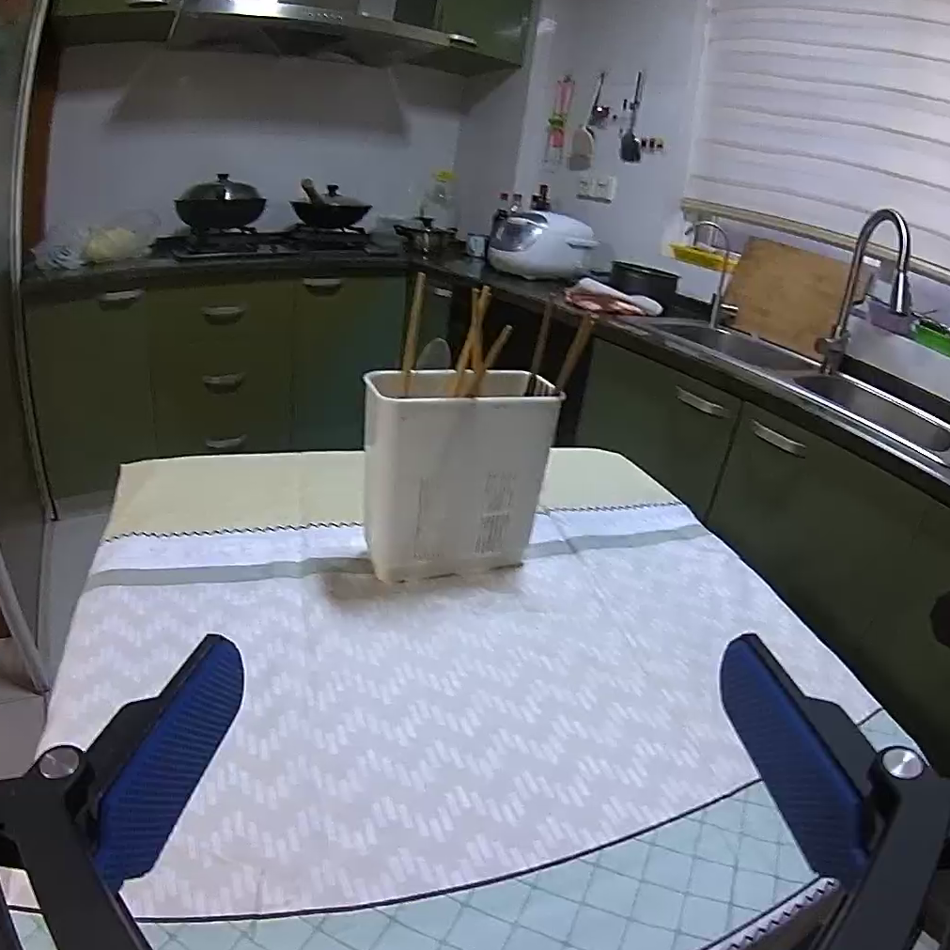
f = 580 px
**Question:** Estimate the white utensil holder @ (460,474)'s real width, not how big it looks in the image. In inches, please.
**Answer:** 5

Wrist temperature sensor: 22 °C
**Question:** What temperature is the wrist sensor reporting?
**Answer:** 22 °C

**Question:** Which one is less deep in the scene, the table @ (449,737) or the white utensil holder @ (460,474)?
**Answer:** table

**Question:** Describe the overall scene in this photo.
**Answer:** This is a kitchen with green cabinets, dark countertops, a stove and a sink. In front is a table with a patterned cloth, and a white container holding several thin sticks stands on it. The two blue and black fingers of a gripper reach in from the lower corners.

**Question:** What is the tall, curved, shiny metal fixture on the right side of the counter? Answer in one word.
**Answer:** Faucet

